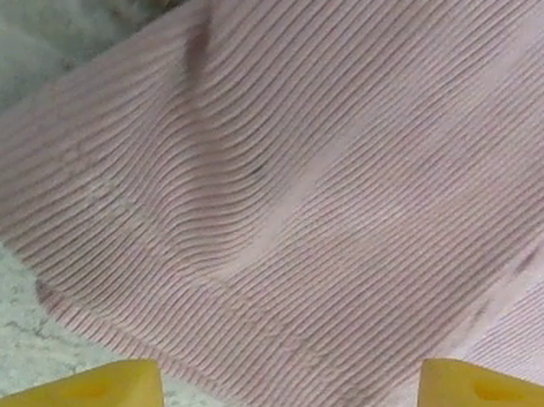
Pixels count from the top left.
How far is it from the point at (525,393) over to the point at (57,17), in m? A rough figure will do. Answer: I get 0.08 m.
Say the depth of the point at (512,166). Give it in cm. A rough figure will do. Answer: Its depth is about 12 cm.
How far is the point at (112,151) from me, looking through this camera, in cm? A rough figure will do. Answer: It's roughly 10 cm from the lens.
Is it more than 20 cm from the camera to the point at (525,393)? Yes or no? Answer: no
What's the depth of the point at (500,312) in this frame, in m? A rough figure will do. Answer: Roughly 0.14 m from the viewpoint.
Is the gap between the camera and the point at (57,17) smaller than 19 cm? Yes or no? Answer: yes
